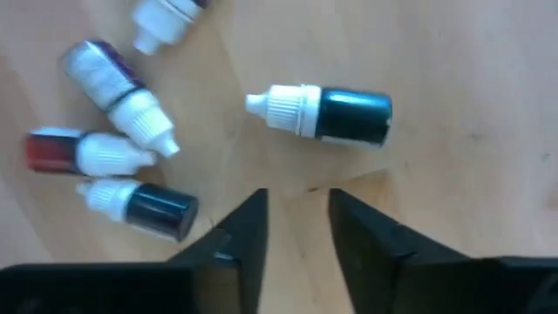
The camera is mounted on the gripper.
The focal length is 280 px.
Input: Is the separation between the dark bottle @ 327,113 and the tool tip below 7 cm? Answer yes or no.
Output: yes
